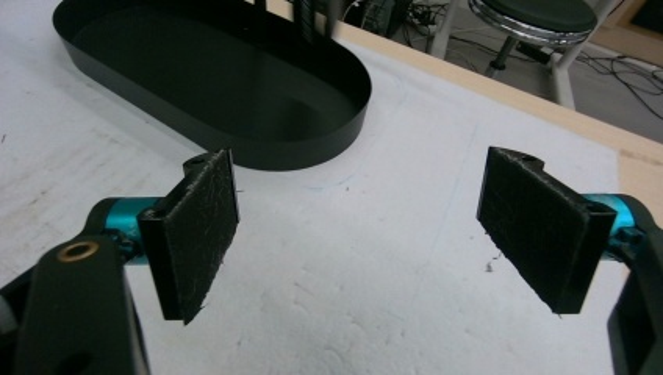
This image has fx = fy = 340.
range to the spot at x=555, y=75: 1549 millimeters
the spot at x=645, y=75–the spot at x=35, y=177 distance: 2520 millimeters
sensor-to-spot at x=645, y=75 distance: 1805 millimeters
depth reading for the spot at x=35, y=177: 220 millimeters
